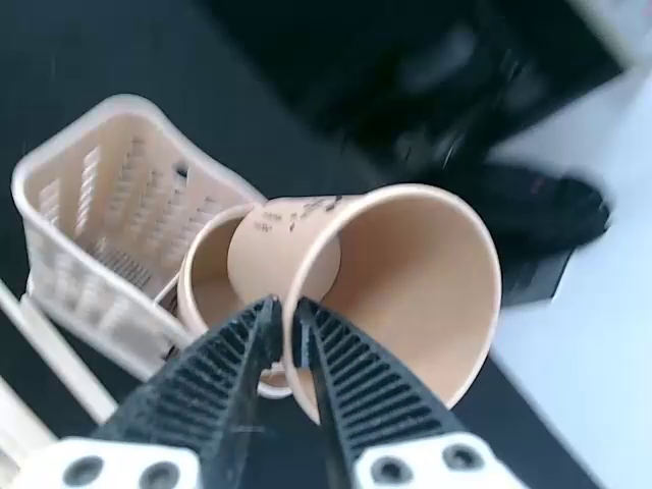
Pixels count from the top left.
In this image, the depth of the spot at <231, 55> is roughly 0.46 metres.
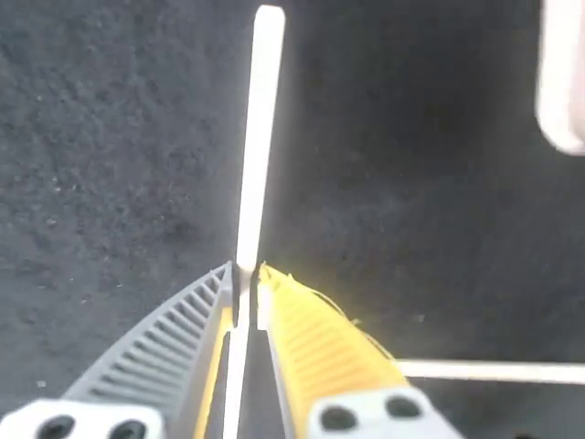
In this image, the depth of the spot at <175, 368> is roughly 0.09 metres.
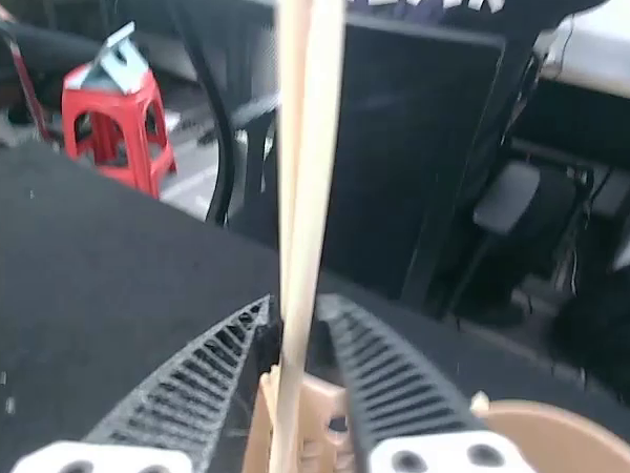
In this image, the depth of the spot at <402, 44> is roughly 0.49 metres.
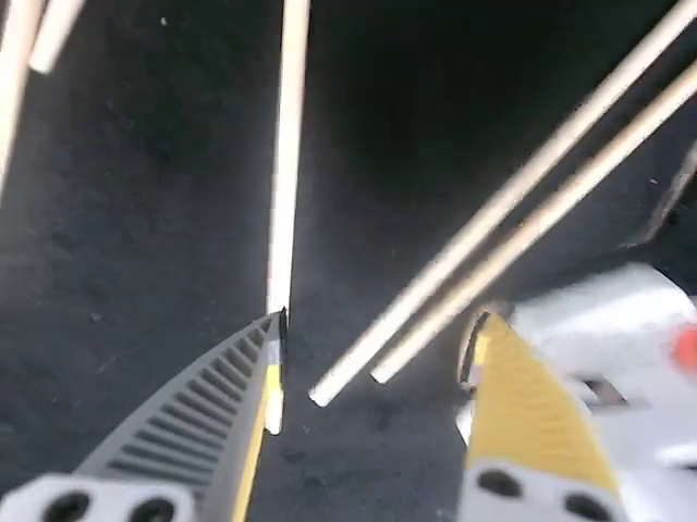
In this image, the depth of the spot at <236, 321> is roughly 0.17 metres.
